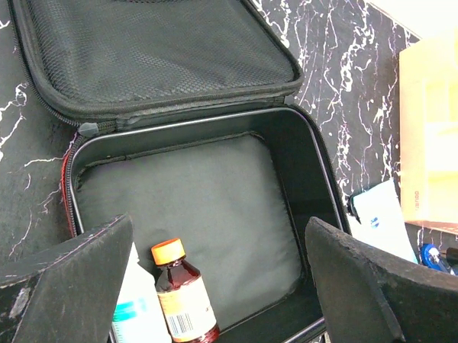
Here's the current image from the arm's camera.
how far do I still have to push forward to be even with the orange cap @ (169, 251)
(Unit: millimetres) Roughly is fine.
48 mm.

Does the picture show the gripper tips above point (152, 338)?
Yes.

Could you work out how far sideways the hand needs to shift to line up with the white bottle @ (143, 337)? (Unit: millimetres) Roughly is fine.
Left 63 mm.

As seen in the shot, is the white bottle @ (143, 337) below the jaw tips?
Yes.

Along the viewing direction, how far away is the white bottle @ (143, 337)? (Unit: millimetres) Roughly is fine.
246 mm.

